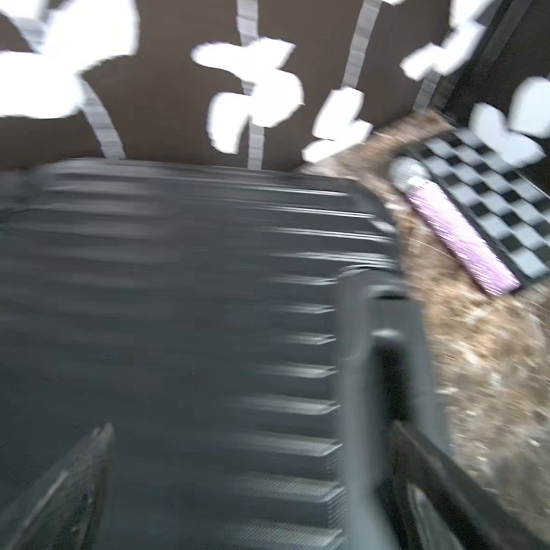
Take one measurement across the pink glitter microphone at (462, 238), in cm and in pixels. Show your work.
True size ≈ 24.8 cm
Edge pixels: (396, 160), (508, 292)
Size in the image = √((508 - 396)² + (292 - 160)²) = 173 px
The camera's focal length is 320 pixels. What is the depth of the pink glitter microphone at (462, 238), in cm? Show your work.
Depth = focal length · true size / size in the image = 320 · 24.8 / 173 = 45.9 cm
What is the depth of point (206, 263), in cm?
24.3
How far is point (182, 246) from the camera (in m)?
0.25
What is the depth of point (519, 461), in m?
0.36
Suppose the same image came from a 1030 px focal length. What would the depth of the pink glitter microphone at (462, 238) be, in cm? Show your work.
Depth = focal length · true size / size in the image = 1030 · 24.8 / 173 = 147.7 cm
